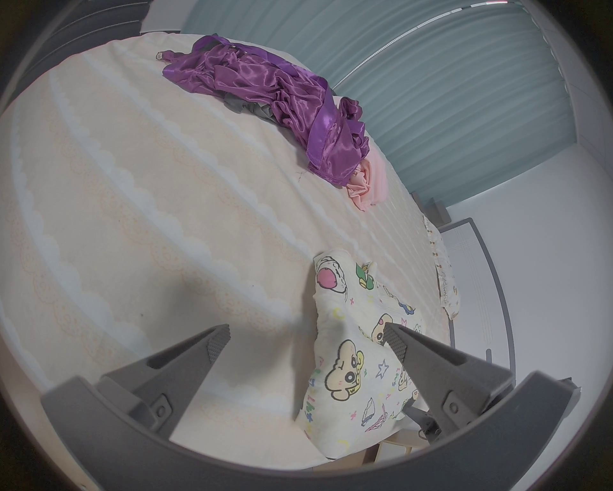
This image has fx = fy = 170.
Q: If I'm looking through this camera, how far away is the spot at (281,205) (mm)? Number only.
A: 188
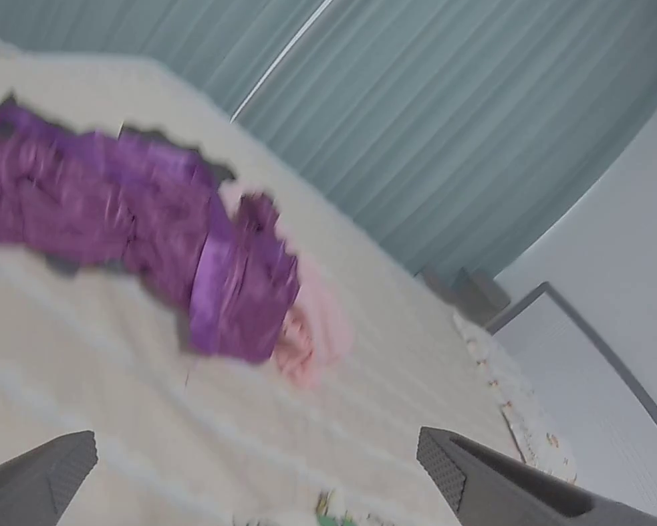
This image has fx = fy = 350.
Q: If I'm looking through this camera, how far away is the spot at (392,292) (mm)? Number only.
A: 1059
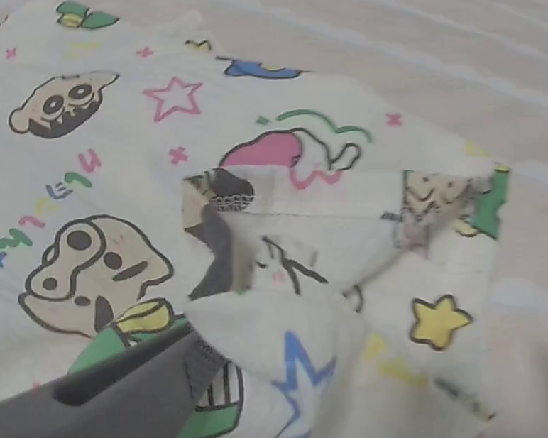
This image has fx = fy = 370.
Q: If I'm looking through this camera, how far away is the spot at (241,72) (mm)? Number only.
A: 156
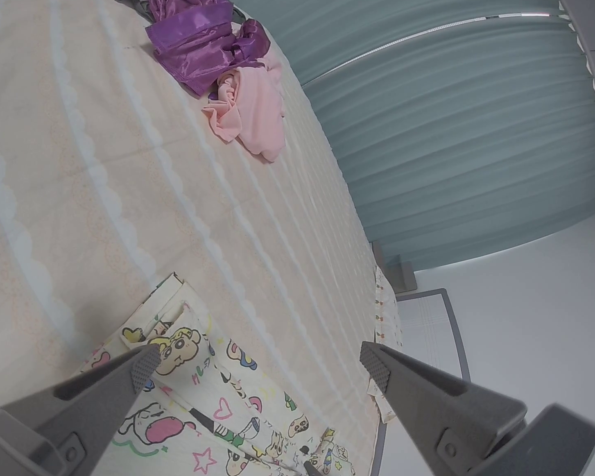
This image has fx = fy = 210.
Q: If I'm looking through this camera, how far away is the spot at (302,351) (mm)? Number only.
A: 328
